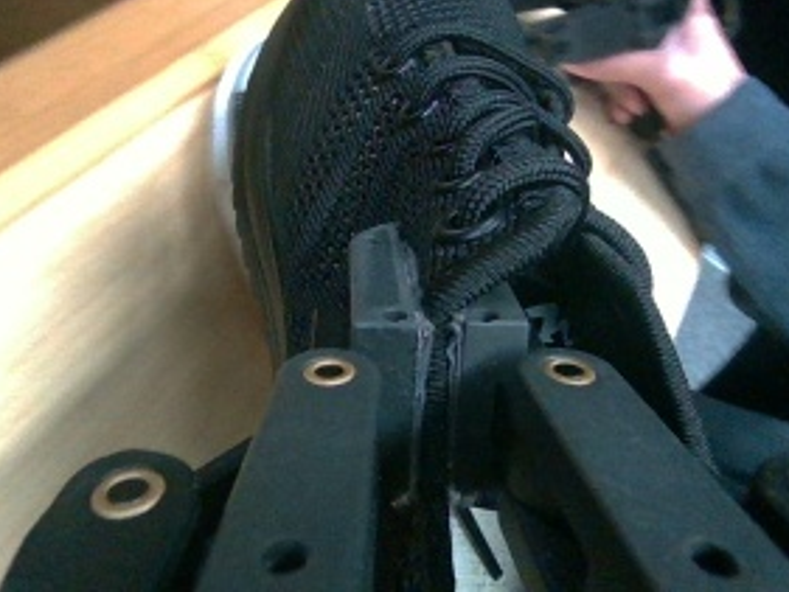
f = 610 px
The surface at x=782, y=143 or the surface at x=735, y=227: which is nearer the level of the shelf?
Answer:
the surface at x=735, y=227
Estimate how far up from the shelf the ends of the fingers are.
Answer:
0.182 m
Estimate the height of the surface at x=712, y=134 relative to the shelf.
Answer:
0.053 m
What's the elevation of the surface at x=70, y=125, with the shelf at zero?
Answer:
0.000 m
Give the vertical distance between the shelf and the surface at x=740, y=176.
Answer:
0.049 m
